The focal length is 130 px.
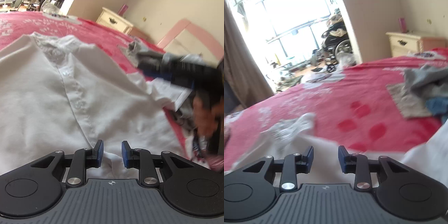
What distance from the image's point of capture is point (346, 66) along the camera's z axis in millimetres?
1666

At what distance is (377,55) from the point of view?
4.663ft

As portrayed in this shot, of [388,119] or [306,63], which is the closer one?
[388,119]

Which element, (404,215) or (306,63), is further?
(306,63)

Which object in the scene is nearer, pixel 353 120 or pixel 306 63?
pixel 353 120

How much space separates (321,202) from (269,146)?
1.074 feet

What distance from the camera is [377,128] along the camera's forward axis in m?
0.287

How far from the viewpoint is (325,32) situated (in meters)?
1.653

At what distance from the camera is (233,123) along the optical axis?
1.766 ft

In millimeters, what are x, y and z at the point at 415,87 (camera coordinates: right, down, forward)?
(220, -69, 302)

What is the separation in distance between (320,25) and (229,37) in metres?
2.197

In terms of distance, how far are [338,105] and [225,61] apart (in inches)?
63.04

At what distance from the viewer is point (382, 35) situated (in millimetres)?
1271

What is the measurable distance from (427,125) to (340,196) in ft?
0.918

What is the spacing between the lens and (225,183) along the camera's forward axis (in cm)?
4.0

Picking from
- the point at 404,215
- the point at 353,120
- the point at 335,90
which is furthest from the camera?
the point at 335,90

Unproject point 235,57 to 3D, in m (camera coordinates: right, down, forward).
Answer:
(-1.193, -0.689, 1.092)

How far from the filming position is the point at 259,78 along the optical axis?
1.348 meters

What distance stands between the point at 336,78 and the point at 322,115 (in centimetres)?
23.4

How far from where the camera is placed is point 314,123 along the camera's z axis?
35.9cm

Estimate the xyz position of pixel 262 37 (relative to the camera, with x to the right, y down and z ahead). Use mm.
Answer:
(-1640, -1761, 2269)

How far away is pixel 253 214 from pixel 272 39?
340.7 centimetres

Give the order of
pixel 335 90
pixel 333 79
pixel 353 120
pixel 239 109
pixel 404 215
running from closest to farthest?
pixel 404 215, pixel 353 120, pixel 335 90, pixel 333 79, pixel 239 109
